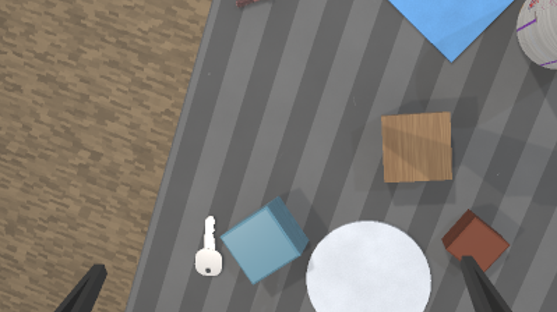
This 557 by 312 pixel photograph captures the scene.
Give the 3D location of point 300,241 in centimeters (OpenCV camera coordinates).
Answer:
(1.5, 5.7, 31.5)

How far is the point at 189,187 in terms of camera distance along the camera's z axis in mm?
348

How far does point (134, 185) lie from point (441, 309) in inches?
38.72

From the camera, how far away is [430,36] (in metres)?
0.300

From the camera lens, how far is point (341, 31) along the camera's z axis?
315mm

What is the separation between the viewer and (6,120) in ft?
4.079

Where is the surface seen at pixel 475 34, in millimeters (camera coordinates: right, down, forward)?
(123, -76, 294)

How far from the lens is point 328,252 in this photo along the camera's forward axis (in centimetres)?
32.7

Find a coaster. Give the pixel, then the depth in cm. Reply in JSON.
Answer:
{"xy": [369, 280], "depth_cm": 32.3}

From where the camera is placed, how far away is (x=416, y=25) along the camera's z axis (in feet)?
0.989

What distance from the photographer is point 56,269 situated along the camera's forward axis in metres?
1.260

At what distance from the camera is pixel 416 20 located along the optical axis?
30.1cm

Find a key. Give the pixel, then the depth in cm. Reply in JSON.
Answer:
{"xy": [210, 252], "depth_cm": 34.6}

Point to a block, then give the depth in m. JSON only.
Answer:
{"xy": [416, 146], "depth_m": 0.274}
